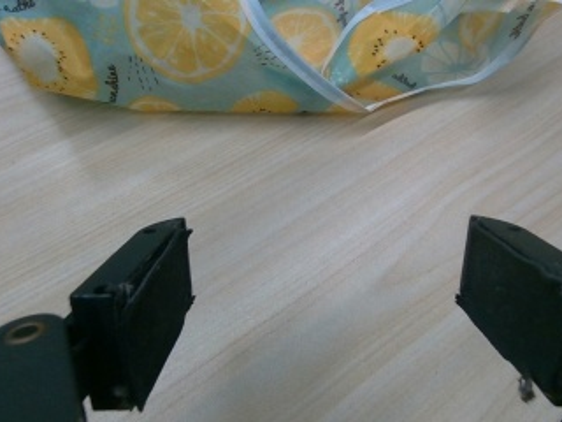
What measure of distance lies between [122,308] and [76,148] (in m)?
0.139

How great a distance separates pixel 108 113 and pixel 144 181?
0.051 m

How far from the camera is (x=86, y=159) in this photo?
17.7 cm

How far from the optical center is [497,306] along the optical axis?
78 mm

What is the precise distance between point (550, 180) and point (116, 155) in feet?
0.645

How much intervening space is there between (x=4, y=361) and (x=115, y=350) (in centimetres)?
1.6

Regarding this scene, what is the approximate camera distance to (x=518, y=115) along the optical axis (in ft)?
0.611

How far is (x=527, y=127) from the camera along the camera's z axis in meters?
0.182

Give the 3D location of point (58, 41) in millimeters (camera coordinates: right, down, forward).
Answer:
(-95, -73, 166)

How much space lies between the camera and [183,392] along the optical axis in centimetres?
12.2

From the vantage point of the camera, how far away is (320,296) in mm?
138

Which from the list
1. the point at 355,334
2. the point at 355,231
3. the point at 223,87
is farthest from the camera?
the point at 223,87

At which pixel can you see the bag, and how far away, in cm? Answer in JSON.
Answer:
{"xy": [188, 53], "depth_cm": 16.7}

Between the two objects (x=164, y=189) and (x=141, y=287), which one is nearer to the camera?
(x=141, y=287)

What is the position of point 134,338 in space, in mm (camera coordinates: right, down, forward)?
(-27, 23, 70)

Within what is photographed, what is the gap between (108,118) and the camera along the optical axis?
0.191 meters

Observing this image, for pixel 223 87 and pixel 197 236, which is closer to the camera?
pixel 197 236

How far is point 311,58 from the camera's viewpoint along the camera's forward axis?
205mm
